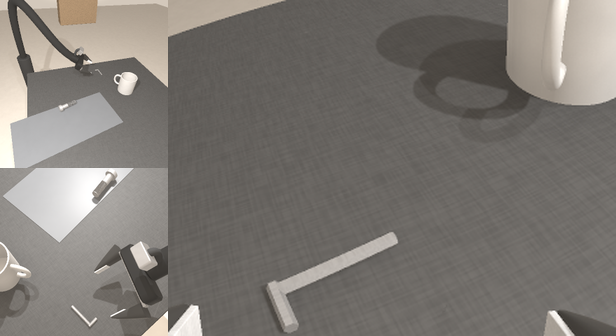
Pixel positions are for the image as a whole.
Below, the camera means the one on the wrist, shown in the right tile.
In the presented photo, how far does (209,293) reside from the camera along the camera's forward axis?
0.607ft

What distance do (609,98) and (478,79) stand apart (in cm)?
8.6

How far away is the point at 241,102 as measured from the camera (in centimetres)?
29.9

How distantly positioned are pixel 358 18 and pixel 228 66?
0.396 feet

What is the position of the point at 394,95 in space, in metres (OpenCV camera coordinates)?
(0.002, -0.046, 0.286)

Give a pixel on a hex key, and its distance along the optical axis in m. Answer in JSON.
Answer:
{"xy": [318, 274], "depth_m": 0.184}

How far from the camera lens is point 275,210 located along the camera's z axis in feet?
0.721

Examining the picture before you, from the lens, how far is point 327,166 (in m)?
0.241

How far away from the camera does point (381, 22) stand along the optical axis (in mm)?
372

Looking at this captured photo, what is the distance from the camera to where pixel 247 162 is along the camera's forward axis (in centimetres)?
24.9

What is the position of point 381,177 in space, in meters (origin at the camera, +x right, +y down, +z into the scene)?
(-0.005, 0.005, 0.231)

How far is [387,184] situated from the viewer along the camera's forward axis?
0.745 feet

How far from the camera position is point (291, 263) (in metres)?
0.195

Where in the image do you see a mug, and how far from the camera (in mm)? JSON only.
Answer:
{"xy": [588, 14], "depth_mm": 221}
